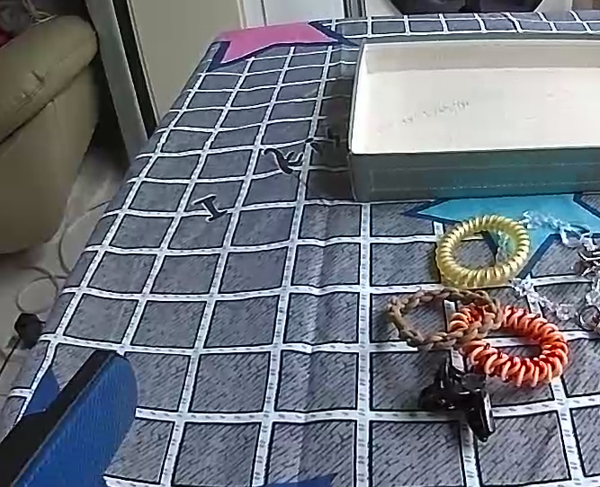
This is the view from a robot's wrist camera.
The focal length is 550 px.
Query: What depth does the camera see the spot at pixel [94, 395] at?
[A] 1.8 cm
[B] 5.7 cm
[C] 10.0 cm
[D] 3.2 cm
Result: C
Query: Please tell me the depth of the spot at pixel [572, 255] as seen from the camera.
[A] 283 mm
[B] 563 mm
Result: A
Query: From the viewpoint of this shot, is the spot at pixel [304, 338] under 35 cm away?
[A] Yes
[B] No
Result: A
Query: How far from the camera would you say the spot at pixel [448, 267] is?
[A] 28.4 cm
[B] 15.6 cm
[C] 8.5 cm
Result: A
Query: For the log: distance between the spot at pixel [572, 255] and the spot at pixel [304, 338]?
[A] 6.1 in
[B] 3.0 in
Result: A
